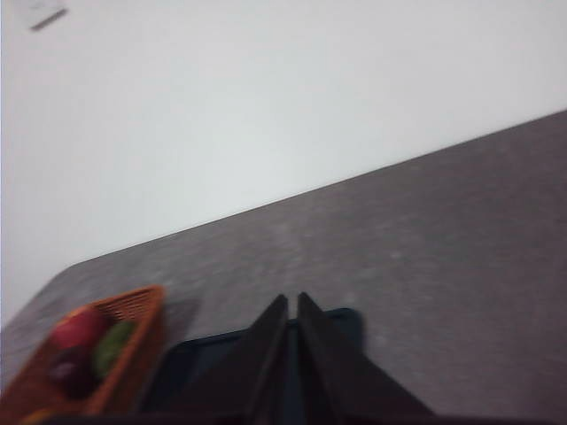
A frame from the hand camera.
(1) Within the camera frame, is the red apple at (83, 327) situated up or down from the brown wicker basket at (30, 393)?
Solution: up
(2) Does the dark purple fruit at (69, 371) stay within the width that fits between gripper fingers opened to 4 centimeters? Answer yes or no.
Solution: no
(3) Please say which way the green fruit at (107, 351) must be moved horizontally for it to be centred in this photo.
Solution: right
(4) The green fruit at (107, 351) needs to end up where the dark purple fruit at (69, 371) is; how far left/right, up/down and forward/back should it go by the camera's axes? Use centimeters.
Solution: left: 4.5 / down: 2.3 / back: 0.5
